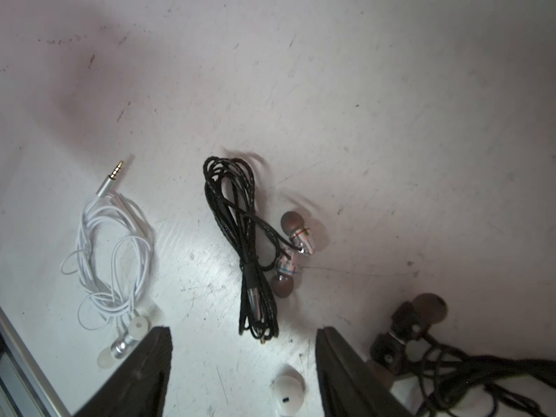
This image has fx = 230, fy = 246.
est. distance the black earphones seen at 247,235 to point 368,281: 65 mm.
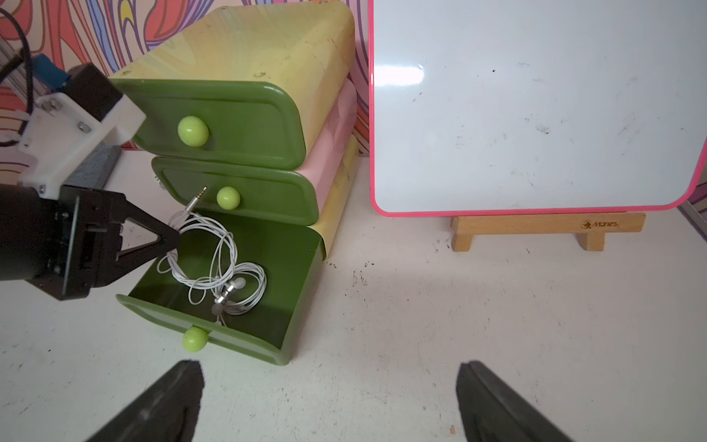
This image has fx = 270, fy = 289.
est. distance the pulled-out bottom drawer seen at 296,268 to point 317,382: 131 mm.
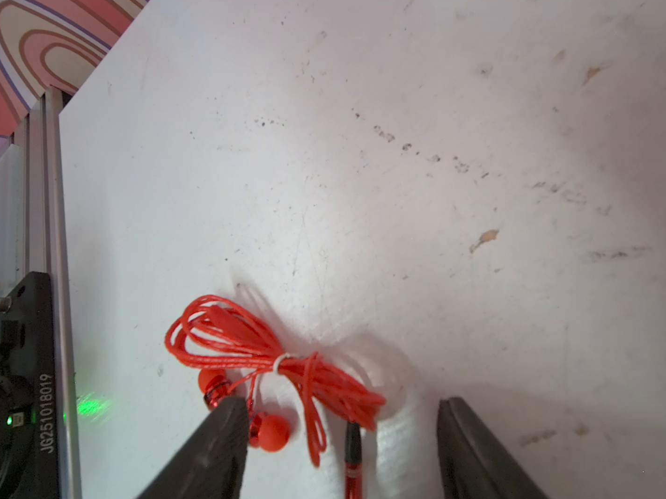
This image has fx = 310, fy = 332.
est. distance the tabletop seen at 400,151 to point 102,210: 224 mm.
